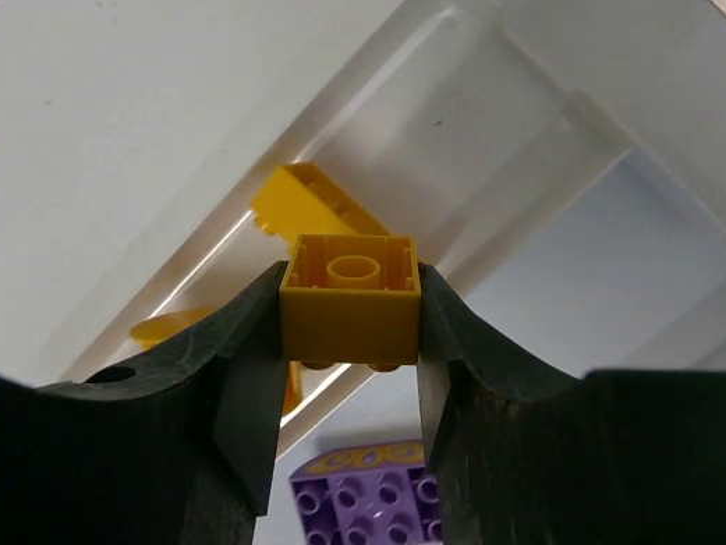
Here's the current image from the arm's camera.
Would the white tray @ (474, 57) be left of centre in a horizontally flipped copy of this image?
yes

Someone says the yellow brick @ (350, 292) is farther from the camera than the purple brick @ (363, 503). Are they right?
no

